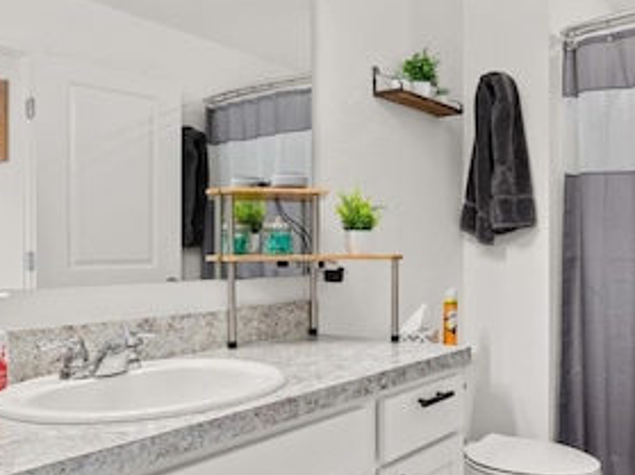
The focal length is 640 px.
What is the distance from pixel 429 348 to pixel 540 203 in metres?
1.08

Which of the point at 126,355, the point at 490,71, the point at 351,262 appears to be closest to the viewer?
the point at 126,355

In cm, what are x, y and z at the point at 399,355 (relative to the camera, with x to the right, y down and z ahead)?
(21, 29, 155)

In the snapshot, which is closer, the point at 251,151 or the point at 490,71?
the point at 251,151

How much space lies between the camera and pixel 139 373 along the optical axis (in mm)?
1449

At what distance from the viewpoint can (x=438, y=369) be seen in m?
1.54

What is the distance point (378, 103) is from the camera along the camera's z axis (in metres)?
2.25

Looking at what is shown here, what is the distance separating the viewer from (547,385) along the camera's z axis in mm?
2400

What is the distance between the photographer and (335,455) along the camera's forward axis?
128cm

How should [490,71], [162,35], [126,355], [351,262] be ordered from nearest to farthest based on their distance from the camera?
[126,355], [162,35], [351,262], [490,71]

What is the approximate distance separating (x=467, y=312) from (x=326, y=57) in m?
1.22

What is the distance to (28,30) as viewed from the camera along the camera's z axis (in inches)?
58.4

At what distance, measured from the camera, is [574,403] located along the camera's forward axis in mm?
2430

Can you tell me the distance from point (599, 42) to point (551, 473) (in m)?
1.66

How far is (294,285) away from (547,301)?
1.07 meters

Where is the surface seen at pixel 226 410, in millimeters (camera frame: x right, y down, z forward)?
(-134, 279, 1089)

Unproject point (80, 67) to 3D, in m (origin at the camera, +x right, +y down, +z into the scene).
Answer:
(-0.49, -0.37, 1.56)

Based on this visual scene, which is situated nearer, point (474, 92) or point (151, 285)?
point (151, 285)

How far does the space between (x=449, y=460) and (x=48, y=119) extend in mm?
1194

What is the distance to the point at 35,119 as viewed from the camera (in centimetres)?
149

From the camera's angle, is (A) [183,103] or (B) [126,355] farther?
(A) [183,103]

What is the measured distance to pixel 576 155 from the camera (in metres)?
2.47

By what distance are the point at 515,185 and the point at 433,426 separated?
1193 millimetres
